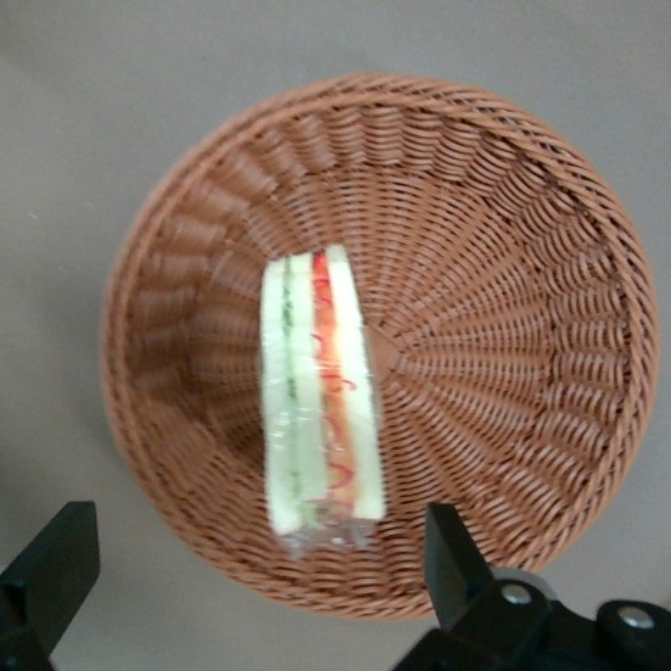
> If the jaws kept going straight ahead, would they pass within 5 centimeters of the sandwich? (yes/no)
Yes.
> How should I move — left/right, up/down — so the gripper aims at the reddish-brown wicker basket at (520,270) in cm?
Right: 13.8 centimeters, up: 6.1 centimeters.
> How far does the camera sit from the sandwich in cm?
25.5 centimeters.
> Would moving the gripper 8 centimeters in its pointing direction leave it still before the reddish-brown wicker basket? (yes/no)
Yes.
